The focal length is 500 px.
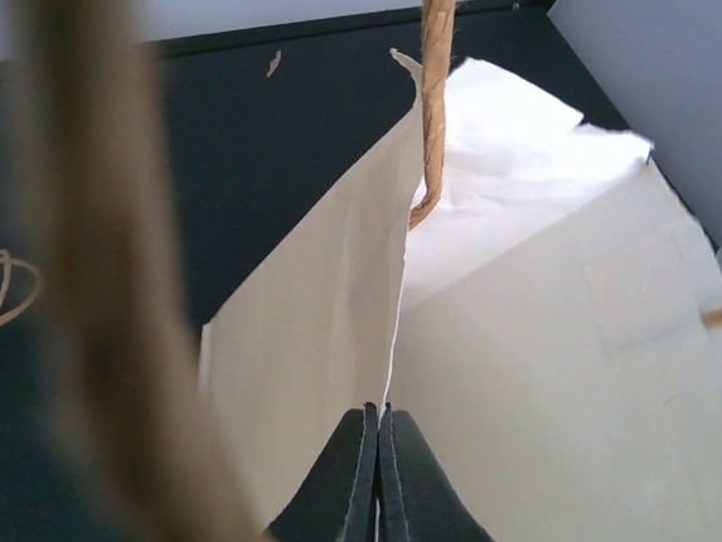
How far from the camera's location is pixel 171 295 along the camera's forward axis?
1.255 feet

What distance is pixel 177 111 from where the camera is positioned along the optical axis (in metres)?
0.447

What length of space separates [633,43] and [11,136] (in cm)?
72.2

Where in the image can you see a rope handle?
(434,98)

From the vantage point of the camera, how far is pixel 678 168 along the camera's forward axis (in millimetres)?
652

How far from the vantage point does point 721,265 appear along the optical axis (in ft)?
1.436

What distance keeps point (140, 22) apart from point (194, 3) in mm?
54

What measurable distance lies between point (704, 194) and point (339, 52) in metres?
0.509

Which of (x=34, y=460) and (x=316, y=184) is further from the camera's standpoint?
(x=316, y=184)

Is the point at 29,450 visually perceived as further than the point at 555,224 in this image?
Yes

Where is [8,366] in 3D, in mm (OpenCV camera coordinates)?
(-235, 63, 332)

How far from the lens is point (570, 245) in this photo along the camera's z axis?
0.229 meters

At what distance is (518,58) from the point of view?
0.634 m

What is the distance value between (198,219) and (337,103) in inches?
7.62

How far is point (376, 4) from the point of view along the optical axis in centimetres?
59.3

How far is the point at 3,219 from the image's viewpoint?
0.368m

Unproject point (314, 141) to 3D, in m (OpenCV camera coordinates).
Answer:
(-0.045, -0.125, 0.478)
